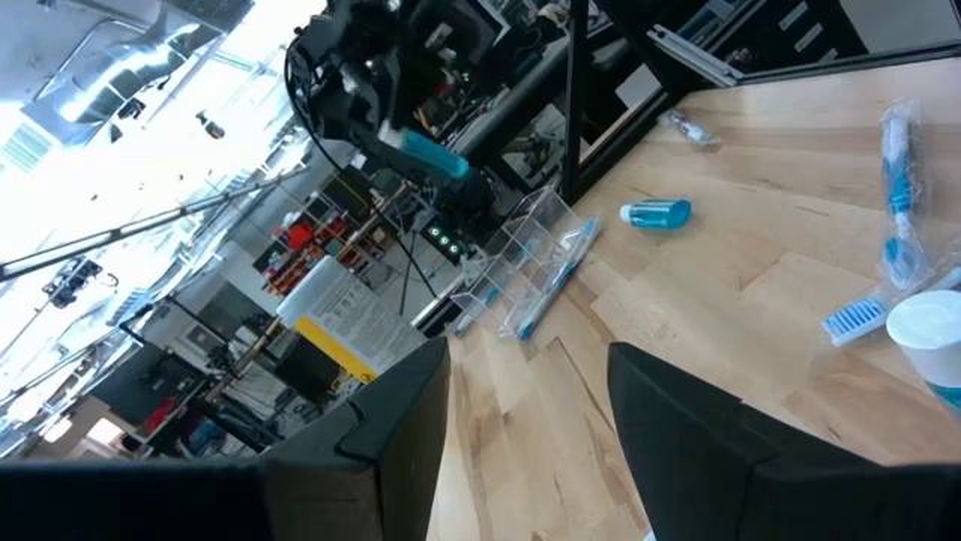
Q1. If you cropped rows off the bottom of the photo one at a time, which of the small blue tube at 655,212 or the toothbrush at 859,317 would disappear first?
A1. the toothbrush

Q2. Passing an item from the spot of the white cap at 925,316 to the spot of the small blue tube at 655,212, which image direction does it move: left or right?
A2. left

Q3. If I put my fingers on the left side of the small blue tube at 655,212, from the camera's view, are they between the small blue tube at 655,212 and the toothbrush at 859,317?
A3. no

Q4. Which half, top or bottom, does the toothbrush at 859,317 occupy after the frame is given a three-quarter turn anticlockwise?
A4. bottom

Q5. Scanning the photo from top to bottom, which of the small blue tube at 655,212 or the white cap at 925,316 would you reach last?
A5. the white cap

